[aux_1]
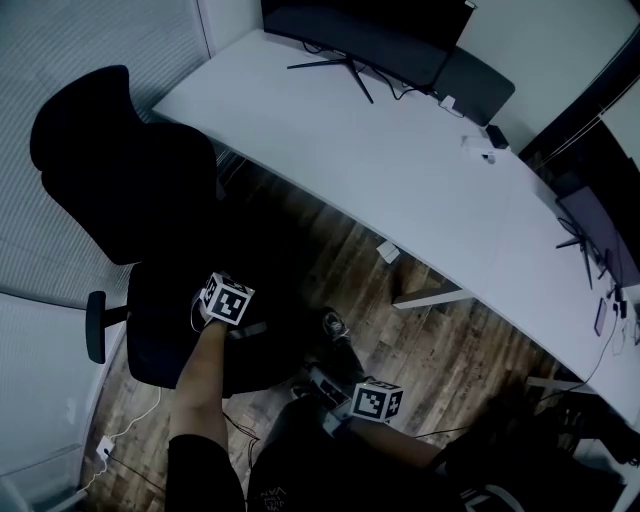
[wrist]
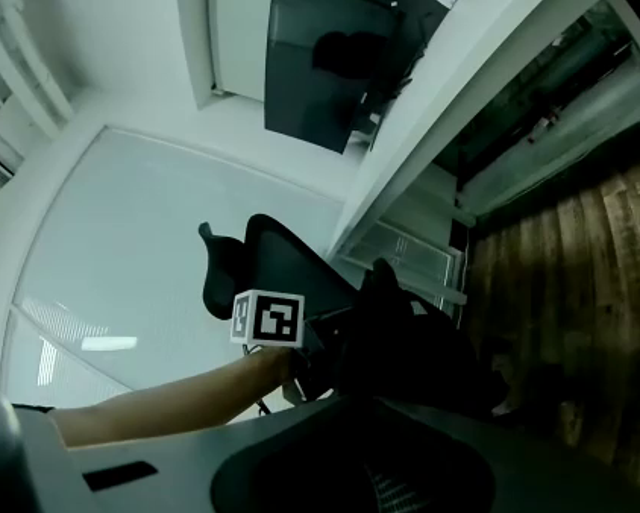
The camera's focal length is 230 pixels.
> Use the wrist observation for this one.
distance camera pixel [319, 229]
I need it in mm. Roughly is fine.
The image puts pixel [319, 229] at a depth of 1194 mm.
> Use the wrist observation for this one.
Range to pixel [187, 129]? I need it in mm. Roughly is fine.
The camera sees pixel [187, 129] at a depth of 1252 mm.
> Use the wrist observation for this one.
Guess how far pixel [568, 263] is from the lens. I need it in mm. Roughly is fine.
The distance from the camera to pixel [568, 263] is 568 mm.
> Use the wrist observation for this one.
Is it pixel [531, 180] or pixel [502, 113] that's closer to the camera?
When pixel [531, 180] and pixel [502, 113] are compared by distance to the camera, the closer is pixel [531, 180].
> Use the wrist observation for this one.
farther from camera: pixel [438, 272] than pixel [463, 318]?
Yes.
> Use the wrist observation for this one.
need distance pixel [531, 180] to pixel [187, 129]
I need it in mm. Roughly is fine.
The actual distance between pixel [531, 180] and pixel [187, 129] is close to 1940 mm.
